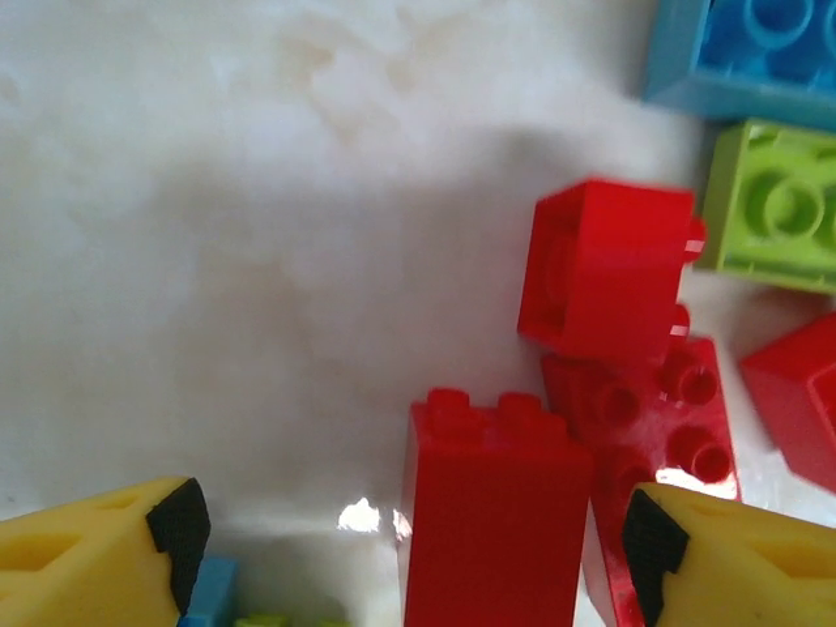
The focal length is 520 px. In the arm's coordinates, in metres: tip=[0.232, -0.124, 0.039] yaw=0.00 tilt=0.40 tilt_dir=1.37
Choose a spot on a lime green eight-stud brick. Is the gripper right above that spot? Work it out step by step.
Lime green eight-stud brick: at (771, 196)
Going straight down, the gripper lands at: (413, 505)
Error right in the image ~ 0.077 m
Error up in the image ~ 0.060 m
Image right, in the arm's axes = (cos(yaw), sin(yaw)) = (cos(0.00), sin(0.00)) = (1.000, 0.000)
Image up, in the arm's axes = (-sin(yaw), cos(yaw)) = (0.000, 1.000)
Move = error right * image right + error up * image up = 0.077 * (1.000, 0.000) + 0.060 * (0.000, 1.000) = (0.077, 0.060) m
Target = tip + move = (0.232, -0.124) + (0.077, 0.060) = (0.309, -0.064) m
Length of the move = sqrt(0.077**2 + 0.060**2) = 0.098 m
Lined up (within 0.02 m)? 0.098 >= 0.02, so no
